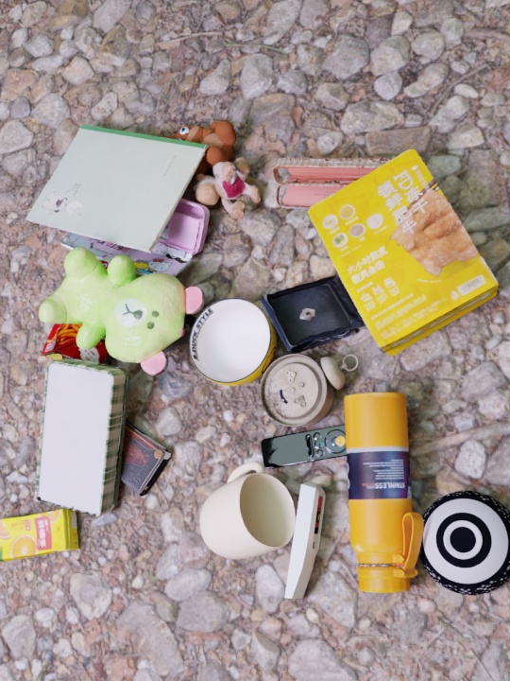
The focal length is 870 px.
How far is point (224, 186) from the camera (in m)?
1.201
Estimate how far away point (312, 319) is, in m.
1.124
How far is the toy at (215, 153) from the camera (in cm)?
128.0
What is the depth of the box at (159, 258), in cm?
127.6
